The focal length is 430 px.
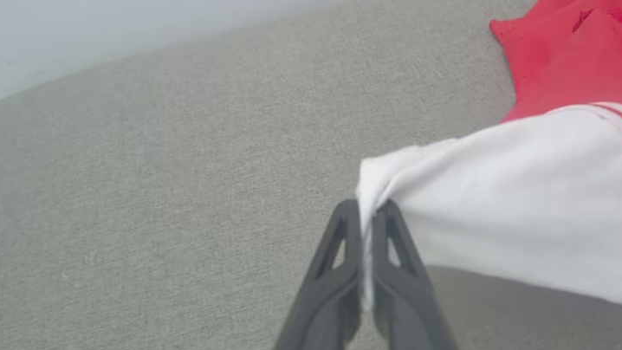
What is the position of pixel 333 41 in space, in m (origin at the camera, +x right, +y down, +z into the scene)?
(0.022, -0.132, 0.421)

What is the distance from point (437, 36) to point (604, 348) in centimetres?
29.3

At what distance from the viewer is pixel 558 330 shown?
225 millimetres

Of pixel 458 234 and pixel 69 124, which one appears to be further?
pixel 69 124

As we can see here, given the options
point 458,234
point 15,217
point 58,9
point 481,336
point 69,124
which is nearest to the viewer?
point 458,234

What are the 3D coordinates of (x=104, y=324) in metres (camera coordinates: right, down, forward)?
(-0.132, 0.097, 0.293)

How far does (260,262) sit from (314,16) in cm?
28.5

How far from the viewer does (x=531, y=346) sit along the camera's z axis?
224 mm

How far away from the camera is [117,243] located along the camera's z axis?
0.328 m

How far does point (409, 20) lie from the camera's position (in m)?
0.418

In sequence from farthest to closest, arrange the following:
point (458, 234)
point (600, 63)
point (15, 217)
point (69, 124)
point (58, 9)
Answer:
point (58, 9), point (69, 124), point (15, 217), point (600, 63), point (458, 234)

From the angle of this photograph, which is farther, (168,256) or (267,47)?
(267,47)

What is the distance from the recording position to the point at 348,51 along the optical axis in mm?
404

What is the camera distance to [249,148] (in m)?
0.352

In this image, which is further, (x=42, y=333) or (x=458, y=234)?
(x=42, y=333)

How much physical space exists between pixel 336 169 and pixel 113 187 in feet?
0.592

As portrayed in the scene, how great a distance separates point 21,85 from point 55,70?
0.065 metres

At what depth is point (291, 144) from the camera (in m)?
0.345

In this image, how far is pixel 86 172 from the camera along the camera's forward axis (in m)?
0.383

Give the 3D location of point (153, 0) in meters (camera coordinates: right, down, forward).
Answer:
(-0.217, -0.244, 0.632)

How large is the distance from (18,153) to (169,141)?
157 mm

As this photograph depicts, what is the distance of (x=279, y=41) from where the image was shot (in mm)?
442

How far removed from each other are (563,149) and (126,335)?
0.276 metres
